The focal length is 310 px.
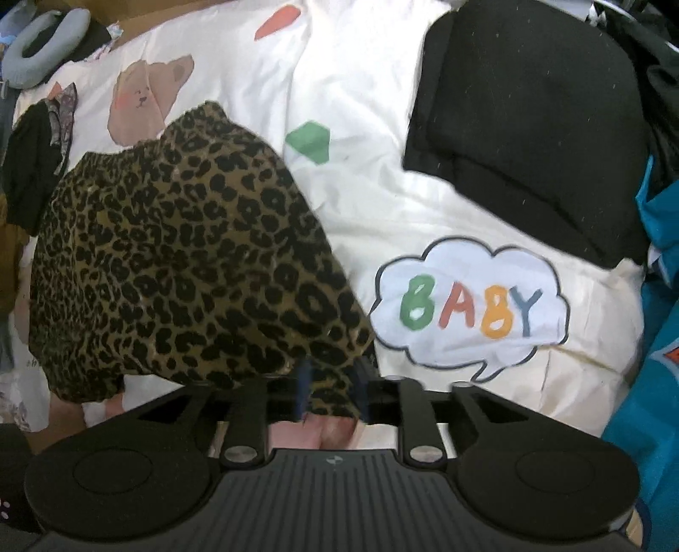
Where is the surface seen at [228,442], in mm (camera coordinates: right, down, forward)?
(-23, 35, 58)

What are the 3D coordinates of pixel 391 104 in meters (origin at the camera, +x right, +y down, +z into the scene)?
(0.055, -0.171, 0.269)

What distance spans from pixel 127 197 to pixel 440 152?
347 millimetres

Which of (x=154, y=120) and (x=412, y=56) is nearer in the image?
(x=412, y=56)

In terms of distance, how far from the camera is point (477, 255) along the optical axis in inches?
9.31

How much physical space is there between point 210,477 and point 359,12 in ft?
1.442

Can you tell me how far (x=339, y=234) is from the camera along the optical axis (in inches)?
10.62

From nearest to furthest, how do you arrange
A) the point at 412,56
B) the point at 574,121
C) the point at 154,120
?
the point at 574,121 → the point at 412,56 → the point at 154,120

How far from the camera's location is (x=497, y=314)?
0.749ft

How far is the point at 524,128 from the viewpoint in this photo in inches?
8.10

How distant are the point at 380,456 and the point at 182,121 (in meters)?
0.390

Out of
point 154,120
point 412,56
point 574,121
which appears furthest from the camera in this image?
point 154,120

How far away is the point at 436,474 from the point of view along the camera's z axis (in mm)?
50

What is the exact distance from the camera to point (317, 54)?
293 mm

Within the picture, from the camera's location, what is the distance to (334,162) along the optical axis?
0.916 feet

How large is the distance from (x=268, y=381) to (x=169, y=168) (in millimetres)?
304

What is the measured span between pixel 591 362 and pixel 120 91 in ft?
2.480

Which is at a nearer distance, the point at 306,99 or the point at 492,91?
the point at 492,91

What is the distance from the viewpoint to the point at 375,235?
0.261 m

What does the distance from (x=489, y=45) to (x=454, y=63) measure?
0.151 feet

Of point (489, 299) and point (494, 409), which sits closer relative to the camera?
point (494, 409)

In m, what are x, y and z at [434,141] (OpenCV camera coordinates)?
(0.083, -0.116, 0.236)

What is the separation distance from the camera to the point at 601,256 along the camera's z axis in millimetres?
207
